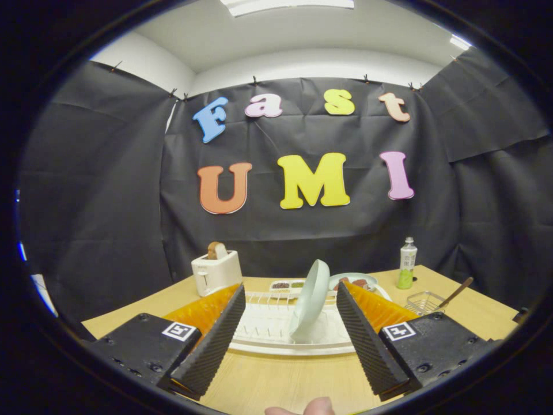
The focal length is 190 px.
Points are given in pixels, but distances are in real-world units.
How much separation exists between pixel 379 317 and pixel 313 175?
88.3cm

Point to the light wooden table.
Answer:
[276,387]

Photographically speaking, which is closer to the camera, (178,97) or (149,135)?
(149,135)

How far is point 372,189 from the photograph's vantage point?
2.786ft

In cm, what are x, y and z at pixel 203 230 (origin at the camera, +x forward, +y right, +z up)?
(95.3, -40.0, -14.2)

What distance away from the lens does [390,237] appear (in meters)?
0.812

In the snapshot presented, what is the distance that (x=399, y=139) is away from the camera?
828mm

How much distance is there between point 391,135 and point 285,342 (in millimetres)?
1177

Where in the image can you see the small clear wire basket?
(424, 301)

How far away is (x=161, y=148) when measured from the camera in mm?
974

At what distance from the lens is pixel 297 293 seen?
1.848 ft

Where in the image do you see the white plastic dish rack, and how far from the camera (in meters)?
(270, 340), 0.309 meters

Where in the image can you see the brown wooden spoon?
(456,293)

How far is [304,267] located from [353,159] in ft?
2.265

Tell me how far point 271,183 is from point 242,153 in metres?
0.258

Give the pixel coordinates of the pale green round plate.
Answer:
[311, 300]

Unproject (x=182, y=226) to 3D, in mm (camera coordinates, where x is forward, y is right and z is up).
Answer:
(943, -531, -116)

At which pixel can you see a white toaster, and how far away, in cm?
(215, 272), 53.8 cm

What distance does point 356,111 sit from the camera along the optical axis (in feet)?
2.955

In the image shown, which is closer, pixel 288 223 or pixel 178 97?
pixel 288 223

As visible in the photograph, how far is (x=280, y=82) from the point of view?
975mm

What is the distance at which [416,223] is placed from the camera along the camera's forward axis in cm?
78.4
